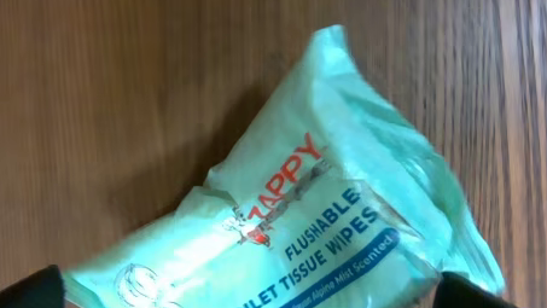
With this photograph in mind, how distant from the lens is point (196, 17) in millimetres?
151

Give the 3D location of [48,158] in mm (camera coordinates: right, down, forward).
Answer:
(-92, 2, 154)

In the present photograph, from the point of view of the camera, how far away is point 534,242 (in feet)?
0.48

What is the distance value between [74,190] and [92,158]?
0.59 inches

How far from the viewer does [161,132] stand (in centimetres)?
15.1

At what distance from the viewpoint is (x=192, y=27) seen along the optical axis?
0.496ft

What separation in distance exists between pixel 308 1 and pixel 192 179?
8.1 centimetres

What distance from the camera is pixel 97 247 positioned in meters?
0.15

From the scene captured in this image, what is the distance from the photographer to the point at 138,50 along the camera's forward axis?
0.15 metres

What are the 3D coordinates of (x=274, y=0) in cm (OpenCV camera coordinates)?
(0.0, -5.9, 15.0)

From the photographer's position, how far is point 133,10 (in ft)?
0.50

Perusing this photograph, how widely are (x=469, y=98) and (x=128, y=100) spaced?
129 millimetres

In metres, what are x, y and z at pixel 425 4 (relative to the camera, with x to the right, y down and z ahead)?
(0.056, -0.055, 0.147)

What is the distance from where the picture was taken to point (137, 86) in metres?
0.15

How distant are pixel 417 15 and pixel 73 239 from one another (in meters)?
0.16

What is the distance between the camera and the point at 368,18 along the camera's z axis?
0.15 meters

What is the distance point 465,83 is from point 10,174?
183mm

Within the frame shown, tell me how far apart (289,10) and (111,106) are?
7.9 centimetres
